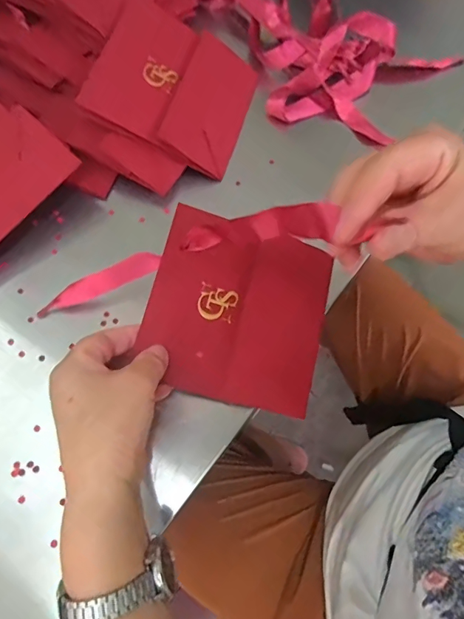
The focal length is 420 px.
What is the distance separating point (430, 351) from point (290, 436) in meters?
0.642

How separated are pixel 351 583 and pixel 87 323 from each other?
298mm

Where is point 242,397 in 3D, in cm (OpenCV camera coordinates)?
(0.8, 6.7, 32.2)

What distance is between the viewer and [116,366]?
0.309 m

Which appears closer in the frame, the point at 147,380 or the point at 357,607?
the point at 147,380

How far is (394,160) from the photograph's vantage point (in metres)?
0.198

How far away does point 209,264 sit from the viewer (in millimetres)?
330

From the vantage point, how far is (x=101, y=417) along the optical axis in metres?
0.237

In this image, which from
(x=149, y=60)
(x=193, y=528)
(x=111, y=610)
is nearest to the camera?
(x=111, y=610)

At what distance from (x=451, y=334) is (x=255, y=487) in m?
0.291

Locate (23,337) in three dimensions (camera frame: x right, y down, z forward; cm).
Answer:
(-17.2, 2.3, 34.7)

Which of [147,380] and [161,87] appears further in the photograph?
[161,87]

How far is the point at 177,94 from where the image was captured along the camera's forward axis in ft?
1.307

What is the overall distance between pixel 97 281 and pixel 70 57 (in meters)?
0.223

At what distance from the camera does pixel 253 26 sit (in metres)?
0.459

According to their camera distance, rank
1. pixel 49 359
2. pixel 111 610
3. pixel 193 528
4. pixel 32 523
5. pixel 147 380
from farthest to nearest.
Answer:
pixel 193 528
pixel 49 359
pixel 32 523
pixel 147 380
pixel 111 610

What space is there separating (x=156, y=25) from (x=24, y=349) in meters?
0.323

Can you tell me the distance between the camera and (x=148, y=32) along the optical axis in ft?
1.299

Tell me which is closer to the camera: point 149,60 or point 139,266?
point 139,266

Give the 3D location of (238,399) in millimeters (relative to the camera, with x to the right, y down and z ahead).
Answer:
(5, 69, 322)

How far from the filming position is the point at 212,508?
0.446 meters

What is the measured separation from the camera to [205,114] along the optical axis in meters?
0.403

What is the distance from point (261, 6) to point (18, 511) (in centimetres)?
53.1
